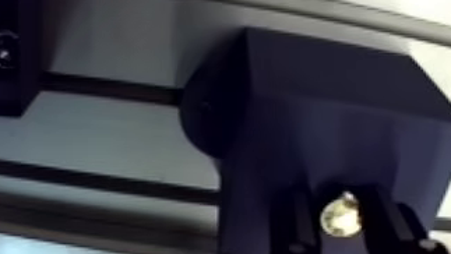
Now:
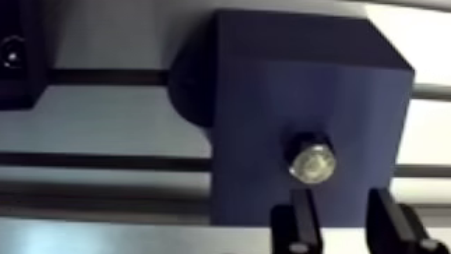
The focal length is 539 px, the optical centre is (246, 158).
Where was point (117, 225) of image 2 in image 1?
[104, 252]
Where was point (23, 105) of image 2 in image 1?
[11, 111]
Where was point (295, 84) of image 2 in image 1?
[332, 128]
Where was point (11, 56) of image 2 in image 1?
[3, 54]
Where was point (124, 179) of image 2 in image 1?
[116, 202]
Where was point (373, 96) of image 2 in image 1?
[417, 151]
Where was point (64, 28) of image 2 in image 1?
[66, 28]
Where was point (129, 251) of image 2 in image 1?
out of view
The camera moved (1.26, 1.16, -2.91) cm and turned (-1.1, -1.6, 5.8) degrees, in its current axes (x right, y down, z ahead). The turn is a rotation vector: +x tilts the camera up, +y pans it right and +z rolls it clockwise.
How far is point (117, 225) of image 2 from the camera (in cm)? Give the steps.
Same point in image 1: (104, 252)
Lens distortion: too large to triangulate
Estimated depth ≈ 29.2 cm
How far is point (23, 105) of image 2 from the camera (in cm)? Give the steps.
Same point in image 1: (11, 111)
Lens distortion: too large to triangulate
Estimated depth ≈ 23.1 cm
